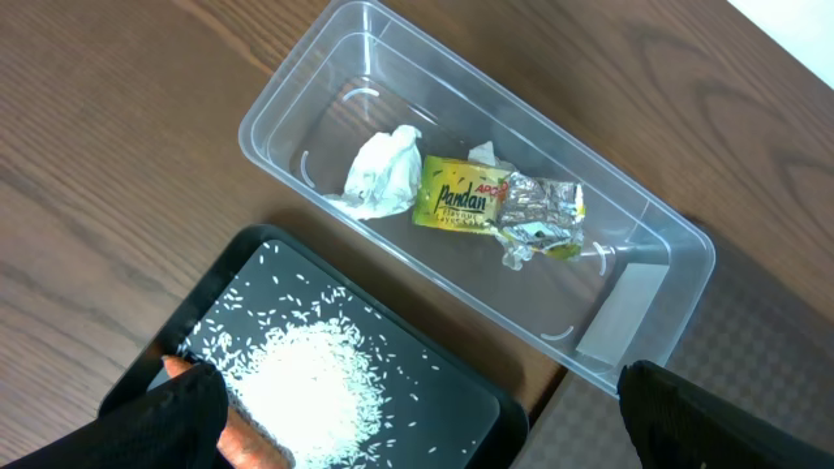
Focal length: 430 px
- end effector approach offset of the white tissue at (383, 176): 9.5 in
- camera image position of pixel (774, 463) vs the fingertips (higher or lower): Lower
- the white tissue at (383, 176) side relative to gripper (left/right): Left
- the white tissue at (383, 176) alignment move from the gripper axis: 1.1 in left, 1.2 in down
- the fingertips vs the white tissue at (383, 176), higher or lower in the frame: Lower
